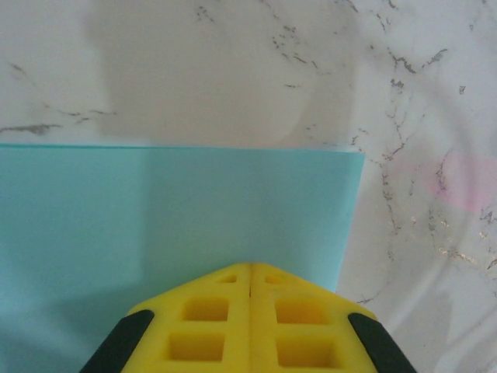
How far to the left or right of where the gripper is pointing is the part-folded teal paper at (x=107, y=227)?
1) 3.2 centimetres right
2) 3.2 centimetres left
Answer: 2) 3.2 centimetres left
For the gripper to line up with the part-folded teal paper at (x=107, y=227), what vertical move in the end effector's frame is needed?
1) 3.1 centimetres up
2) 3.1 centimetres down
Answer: 1) 3.1 centimetres up
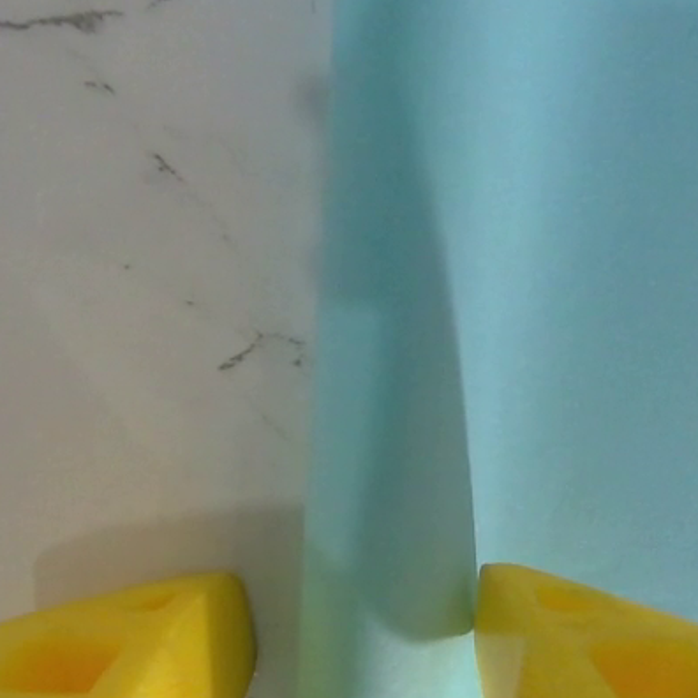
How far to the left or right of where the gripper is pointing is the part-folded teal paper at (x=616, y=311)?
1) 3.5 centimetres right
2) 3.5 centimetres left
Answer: 1) 3.5 centimetres right
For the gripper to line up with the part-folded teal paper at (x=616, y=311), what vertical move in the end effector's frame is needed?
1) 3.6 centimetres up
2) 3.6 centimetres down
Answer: 1) 3.6 centimetres up
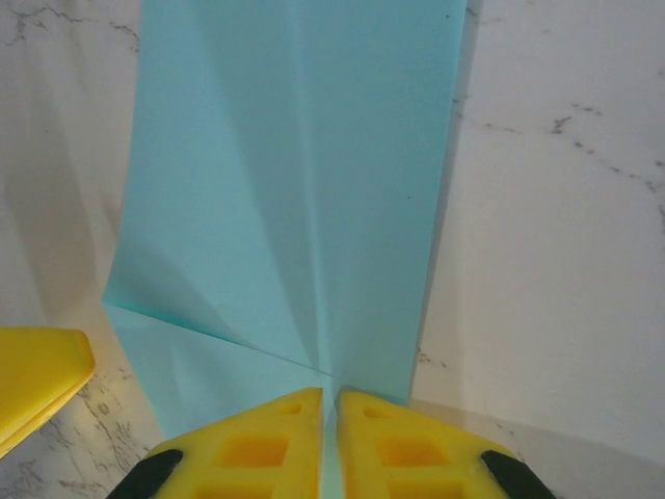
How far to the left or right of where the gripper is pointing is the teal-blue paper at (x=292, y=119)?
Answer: 1.1 centimetres left
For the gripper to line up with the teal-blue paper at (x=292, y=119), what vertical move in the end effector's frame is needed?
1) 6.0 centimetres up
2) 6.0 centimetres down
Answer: 1) 6.0 centimetres up
